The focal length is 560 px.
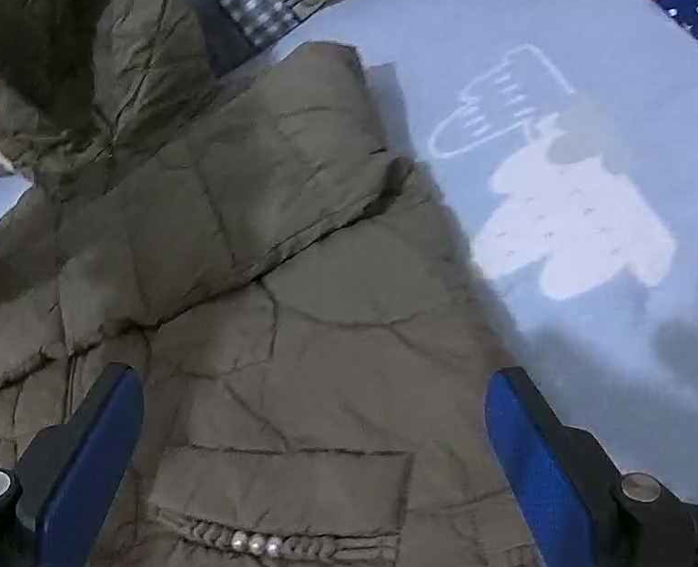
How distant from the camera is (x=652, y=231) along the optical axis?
11.33 inches

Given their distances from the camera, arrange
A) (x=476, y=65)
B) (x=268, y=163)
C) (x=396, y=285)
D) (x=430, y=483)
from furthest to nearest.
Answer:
1. (x=476, y=65)
2. (x=268, y=163)
3. (x=396, y=285)
4. (x=430, y=483)

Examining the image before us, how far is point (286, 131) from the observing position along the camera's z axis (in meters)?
0.37

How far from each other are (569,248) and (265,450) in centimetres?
19.8

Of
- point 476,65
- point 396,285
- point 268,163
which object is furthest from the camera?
point 476,65

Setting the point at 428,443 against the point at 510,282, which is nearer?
the point at 428,443

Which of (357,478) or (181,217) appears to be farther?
(181,217)

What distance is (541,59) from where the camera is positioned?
0.40 metres

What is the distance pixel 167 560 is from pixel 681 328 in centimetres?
28.6

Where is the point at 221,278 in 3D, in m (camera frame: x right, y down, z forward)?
(-0.077, -0.003, 0.335)

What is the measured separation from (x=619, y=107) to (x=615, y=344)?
0.594 feet

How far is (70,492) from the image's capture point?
75 mm

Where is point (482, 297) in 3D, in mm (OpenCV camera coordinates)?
(75, 8, 308)

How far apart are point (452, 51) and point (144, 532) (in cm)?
42.9

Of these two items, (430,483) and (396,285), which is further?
(396,285)

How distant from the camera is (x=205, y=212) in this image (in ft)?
1.22

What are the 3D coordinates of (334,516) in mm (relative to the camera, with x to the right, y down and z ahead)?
(-5, 105, 238)

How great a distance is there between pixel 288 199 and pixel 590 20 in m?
0.31

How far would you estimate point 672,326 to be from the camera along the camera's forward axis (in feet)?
0.84

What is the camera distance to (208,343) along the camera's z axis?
1.060 feet

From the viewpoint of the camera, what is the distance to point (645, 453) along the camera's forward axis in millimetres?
228

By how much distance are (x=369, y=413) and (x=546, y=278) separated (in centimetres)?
12.4

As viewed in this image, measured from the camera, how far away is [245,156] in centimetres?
38.0
